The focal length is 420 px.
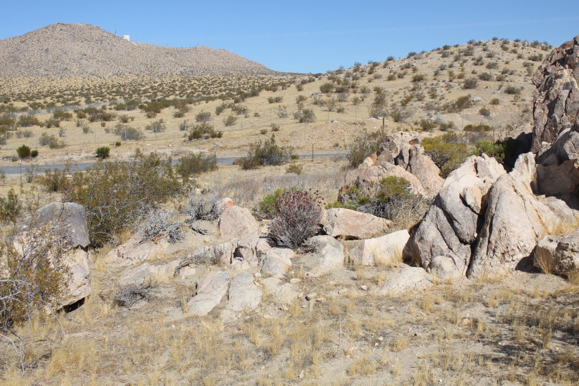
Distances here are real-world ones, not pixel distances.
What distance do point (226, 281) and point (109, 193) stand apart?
4948mm

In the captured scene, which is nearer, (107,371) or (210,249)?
(107,371)

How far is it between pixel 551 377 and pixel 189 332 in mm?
4233

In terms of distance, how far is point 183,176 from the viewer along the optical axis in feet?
54.0

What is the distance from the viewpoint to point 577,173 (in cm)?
746

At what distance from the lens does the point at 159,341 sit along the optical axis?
5520 millimetres

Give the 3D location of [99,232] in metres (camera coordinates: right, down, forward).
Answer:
(-4.33, 0.90, 9.57)

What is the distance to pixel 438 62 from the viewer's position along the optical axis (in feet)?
187

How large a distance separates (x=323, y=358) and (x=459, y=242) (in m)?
3.20

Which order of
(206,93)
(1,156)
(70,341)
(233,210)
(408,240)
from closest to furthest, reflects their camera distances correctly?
(70,341) → (408,240) → (233,210) → (1,156) → (206,93)

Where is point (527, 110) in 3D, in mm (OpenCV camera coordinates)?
(22499, -7819, 39625)

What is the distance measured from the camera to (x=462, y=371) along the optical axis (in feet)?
13.9

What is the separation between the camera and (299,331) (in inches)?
215

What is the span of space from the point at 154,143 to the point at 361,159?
18.2 m

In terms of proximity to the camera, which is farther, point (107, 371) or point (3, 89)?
point (3, 89)

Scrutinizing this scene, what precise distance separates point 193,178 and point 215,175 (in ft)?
9.30

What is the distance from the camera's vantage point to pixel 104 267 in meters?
8.61

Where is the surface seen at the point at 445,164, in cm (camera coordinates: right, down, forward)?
(456, -84, 1225)

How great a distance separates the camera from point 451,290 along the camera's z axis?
614 cm

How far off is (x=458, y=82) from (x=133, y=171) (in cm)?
4526

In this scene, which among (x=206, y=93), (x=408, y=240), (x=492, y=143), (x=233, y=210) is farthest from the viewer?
(x=206, y=93)

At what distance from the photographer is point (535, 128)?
37.1 feet
